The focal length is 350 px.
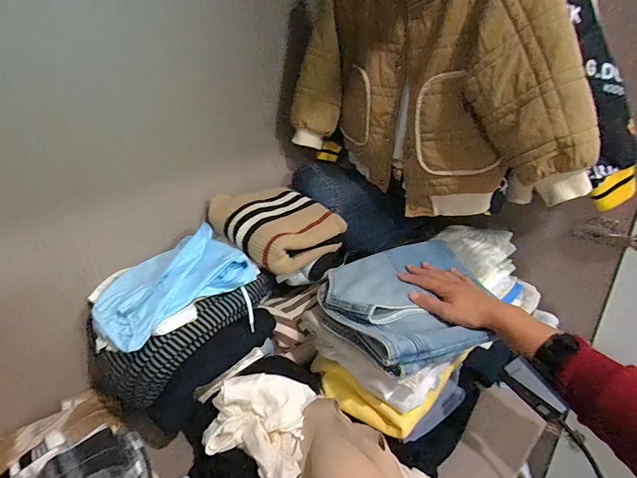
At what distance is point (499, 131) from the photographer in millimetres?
444

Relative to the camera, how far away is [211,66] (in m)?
0.613

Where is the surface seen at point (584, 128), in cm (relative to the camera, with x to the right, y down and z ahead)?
(28.9, -12.0, 37.7)

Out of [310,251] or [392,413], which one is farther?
[310,251]

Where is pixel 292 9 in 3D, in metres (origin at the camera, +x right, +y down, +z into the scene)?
(-0.045, -0.403, 0.609)

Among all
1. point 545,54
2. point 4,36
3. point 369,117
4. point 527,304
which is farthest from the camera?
point 527,304

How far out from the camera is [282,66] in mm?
663

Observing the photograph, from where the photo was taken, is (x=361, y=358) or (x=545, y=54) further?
(x=361, y=358)

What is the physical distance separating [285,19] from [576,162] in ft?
1.696

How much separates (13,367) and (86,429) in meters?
0.159

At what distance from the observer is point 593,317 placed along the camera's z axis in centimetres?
69.5

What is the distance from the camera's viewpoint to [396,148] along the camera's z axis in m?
0.614

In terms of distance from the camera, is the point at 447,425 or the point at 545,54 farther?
the point at 447,425

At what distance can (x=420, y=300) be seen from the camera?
50.6 cm

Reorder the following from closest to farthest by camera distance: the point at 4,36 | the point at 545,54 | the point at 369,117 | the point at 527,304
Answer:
the point at 545,54 < the point at 4,36 < the point at 369,117 < the point at 527,304

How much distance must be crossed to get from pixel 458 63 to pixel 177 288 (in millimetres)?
485

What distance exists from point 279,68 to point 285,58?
0.021m

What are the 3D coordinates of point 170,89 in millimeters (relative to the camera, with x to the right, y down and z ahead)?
(-248, -251, 581)

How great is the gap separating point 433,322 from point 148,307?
1.268 ft

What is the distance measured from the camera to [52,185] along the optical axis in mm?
503

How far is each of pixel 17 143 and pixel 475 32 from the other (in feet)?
2.009

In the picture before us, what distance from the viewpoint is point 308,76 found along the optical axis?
0.618 m

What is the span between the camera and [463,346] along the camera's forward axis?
0.447m
